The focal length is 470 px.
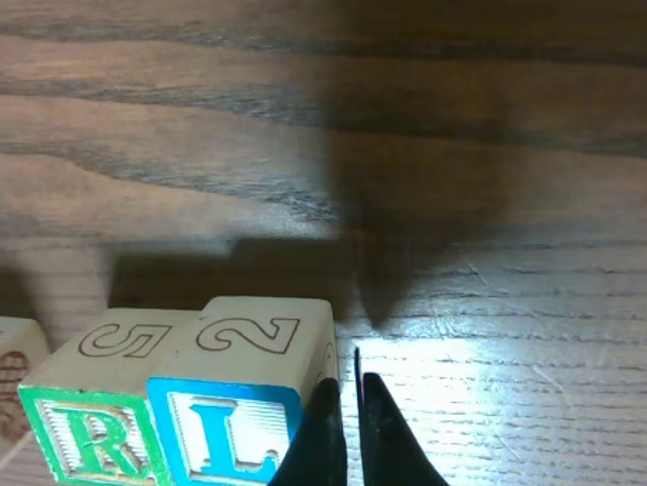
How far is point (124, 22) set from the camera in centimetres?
9.1

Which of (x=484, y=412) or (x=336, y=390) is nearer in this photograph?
(x=336, y=390)

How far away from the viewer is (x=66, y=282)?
0.395 feet

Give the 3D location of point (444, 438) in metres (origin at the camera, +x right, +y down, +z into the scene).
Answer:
(0.031, 0.049, 0.115)

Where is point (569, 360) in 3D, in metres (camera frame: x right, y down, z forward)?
(0.054, 0.026, 0.099)

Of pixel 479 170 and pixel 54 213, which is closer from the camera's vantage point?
pixel 479 170

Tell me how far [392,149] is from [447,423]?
69 mm

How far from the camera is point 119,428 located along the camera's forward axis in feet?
0.307

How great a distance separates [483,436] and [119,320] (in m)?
0.093

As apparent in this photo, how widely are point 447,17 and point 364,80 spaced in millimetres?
18

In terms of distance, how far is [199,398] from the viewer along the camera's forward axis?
0.086 meters

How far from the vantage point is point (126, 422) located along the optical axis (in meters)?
0.093

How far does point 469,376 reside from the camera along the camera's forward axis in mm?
107

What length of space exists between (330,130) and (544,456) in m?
0.093

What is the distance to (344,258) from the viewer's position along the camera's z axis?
0.332ft

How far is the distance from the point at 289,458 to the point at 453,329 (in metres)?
0.053

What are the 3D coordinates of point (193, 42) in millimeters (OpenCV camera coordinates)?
(-25, -39, 90)

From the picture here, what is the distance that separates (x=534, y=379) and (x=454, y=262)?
3.5 centimetres

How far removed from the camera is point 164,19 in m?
0.089

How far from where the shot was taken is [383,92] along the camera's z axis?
0.086 m
